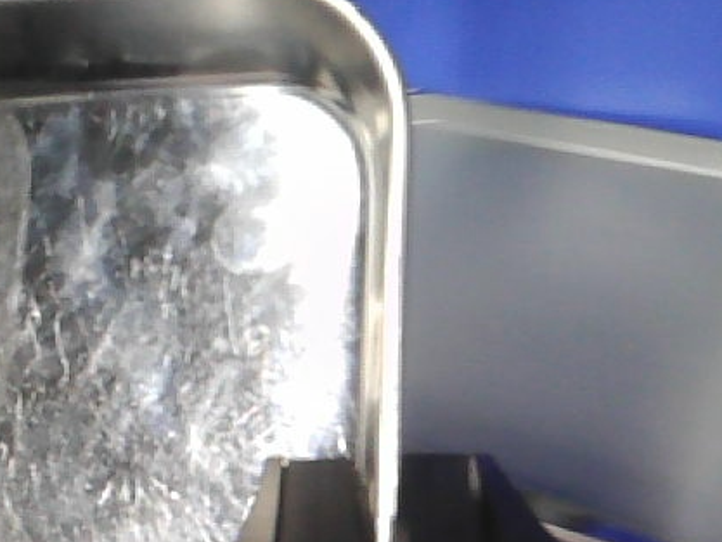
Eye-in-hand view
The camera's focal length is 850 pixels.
From the camera, how far is the spot at (624, 7)? Give it in centimetres.
=> 41.0 cm
Report the depth value at the spot at (359, 127). Give it in centimetres.
=> 16.8 cm
Straight-line distance, the spot at (340, 82) to the spot at (624, 7)? Give it in centimetres.
=> 29.3 cm
So which is further, the spot at (362, 146) or the spot at (426, 485)?
=> The spot at (362, 146)
What's the distance from my viewpoint to the spot at (340, 82)? Give it in centimetres.
=> 16.3 cm
From this vantage point, how far off is the spot at (464, 61)? Give it in centimetres.
=> 45.3 cm
At what distance from the camera does the spot at (90, 99) appear? Give it in centimetres.
=> 16.5 cm
Measure the spot at (359, 127) to the spot at (362, 146), straight line. Give it in centimetres.
=> 0.4 cm
